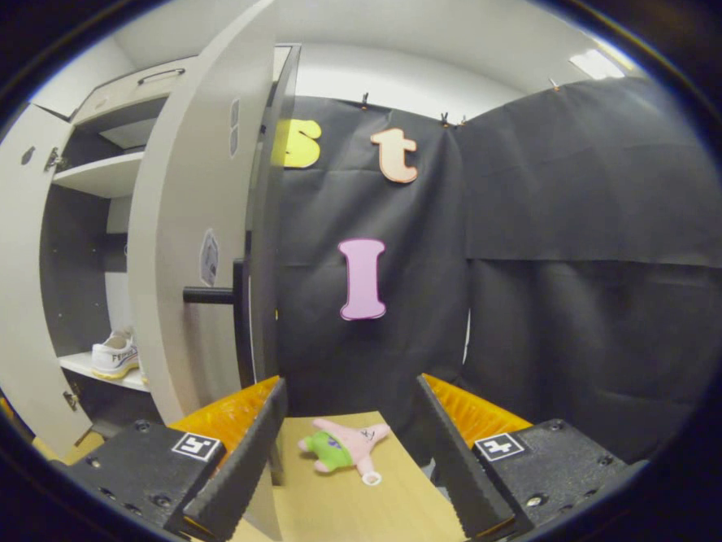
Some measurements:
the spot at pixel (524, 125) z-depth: 64.3 centimetres.
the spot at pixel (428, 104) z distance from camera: 102.5 centimetres.
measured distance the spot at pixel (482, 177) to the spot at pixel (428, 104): 55.7 centimetres.
